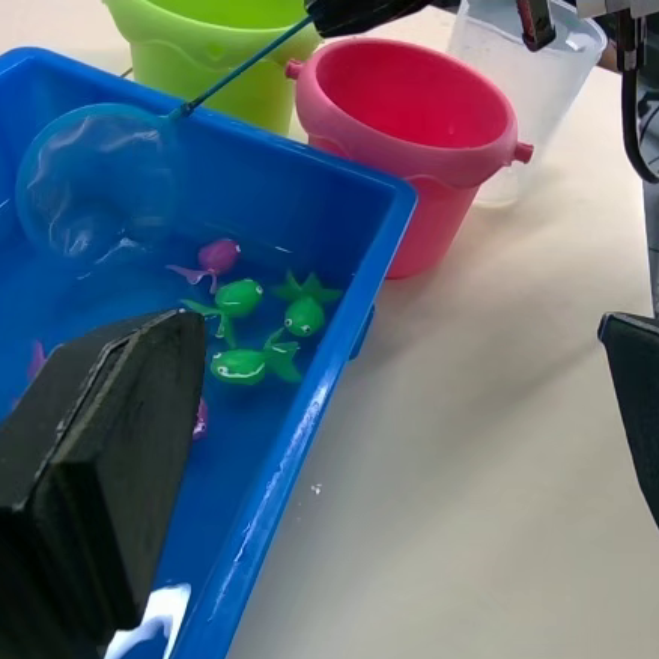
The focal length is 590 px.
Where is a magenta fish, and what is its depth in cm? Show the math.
Position in the image: (217, 256)
Endpoints: (188, 281), (219, 239)
Size in the image = √((219 - 188)² + (281 - 239)²) = 52 px
Physical size ≈ 2.5 cm
Depth = focal length × physical size / size in the image = 590 × 2.5 / 52 = 28.4 cm
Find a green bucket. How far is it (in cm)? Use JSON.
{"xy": [187, 44], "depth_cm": 30.1}
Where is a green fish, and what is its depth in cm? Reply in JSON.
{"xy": [238, 300], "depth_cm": 26.7}
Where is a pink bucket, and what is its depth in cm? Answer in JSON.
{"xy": [400, 109], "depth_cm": 35.9}
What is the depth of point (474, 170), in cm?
28.7
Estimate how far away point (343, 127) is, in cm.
26.7
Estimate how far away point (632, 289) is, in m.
0.40
